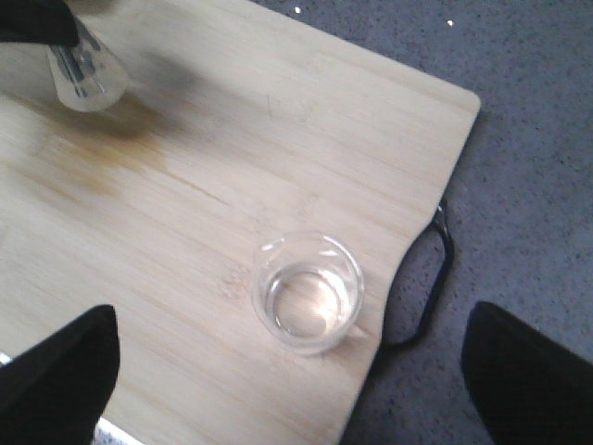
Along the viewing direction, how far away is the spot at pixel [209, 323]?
About 24.4 cm.

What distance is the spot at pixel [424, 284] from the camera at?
Roughly 27.3 cm from the viewpoint.

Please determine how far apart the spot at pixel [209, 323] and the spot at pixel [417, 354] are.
Somewhere around 11.7 cm.

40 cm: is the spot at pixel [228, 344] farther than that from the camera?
No.

